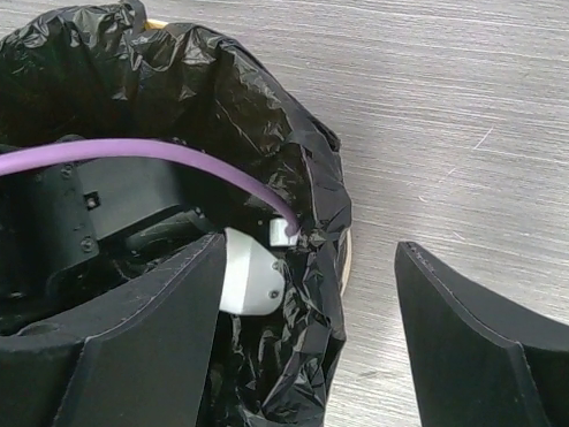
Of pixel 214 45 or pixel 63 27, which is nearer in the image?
pixel 214 45

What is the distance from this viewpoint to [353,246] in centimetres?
43.4

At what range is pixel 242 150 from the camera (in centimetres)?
24.0

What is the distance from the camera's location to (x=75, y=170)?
0.699ft

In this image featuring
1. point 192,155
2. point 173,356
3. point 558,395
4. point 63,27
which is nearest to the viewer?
point 558,395

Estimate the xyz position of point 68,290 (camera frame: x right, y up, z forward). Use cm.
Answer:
(-10.5, -3.7, 22.8)

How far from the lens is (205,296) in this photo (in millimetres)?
129

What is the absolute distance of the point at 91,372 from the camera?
0.066 m

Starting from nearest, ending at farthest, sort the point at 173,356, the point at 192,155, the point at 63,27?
1. the point at 173,356
2. the point at 192,155
3. the point at 63,27

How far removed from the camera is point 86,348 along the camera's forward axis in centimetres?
6.4

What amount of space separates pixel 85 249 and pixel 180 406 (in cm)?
12.8

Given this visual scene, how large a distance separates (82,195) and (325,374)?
13.8cm

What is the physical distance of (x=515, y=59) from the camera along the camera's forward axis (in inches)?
16.10

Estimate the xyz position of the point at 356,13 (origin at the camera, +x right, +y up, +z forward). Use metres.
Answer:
(0.075, 0.208, 0.454)

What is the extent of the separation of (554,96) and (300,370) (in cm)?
36.3

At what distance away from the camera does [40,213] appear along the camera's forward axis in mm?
214

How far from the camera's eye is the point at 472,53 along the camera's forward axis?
0.420 m

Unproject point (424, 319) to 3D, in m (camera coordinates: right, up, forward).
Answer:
(0.034, -0.026, 0.108)

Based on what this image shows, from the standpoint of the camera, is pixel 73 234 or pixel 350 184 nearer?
pixel 73 234

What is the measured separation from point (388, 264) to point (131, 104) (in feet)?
0.891

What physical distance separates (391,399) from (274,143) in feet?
0.992

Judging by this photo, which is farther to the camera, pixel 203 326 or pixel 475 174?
pixel 475 174

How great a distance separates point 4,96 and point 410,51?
34.7 centimetres
